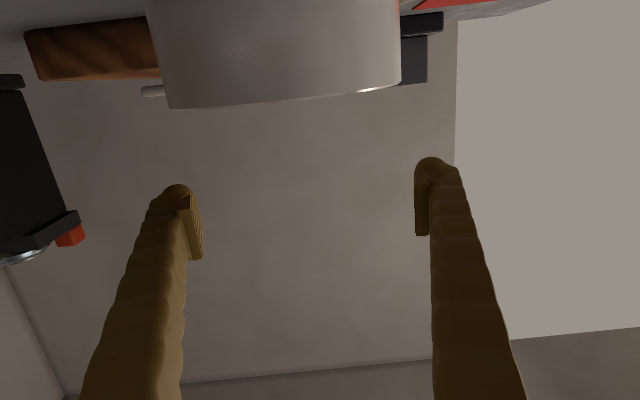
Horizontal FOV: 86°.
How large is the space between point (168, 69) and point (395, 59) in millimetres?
106

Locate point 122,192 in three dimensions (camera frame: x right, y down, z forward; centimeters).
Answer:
(-88.7, -3.4, 155.7)

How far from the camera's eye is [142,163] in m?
1.514

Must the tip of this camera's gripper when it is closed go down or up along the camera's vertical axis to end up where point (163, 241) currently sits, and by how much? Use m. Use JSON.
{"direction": "down", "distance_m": 0.020}

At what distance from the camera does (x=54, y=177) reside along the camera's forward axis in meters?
1.421

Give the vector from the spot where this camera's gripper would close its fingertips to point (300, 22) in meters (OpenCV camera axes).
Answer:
(0.002, -0.067, -0.101)

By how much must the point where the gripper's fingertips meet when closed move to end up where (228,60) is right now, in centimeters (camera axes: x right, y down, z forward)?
(-2.7, -5.5, -9.6)

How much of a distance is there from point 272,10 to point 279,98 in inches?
1.25

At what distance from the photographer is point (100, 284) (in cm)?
171.6

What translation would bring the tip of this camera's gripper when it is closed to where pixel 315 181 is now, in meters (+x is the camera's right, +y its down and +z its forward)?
(-0.011, -0.082, 1.325)

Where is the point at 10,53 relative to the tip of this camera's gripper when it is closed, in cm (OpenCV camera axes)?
(-38.8, -18.7, 21.1)

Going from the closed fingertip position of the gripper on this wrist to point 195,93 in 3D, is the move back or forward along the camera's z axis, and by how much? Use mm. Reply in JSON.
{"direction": "back", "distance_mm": 85}

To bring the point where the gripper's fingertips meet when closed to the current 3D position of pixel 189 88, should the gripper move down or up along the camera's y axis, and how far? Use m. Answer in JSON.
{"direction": "up", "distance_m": 0.048}

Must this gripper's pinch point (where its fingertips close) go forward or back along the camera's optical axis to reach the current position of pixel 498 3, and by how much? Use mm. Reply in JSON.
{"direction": "forward", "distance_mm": 263}

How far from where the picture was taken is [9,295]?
5.547 feet

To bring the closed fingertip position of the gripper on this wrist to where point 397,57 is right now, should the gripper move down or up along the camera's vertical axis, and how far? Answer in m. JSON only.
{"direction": "up", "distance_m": 0.069}

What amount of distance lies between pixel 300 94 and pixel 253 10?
35 millimetres

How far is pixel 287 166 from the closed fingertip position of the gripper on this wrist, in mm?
1314

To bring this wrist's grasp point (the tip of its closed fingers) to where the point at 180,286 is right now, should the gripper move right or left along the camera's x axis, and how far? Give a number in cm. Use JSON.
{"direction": "left", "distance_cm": 5.1}

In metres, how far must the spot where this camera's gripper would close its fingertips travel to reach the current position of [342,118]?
1.284
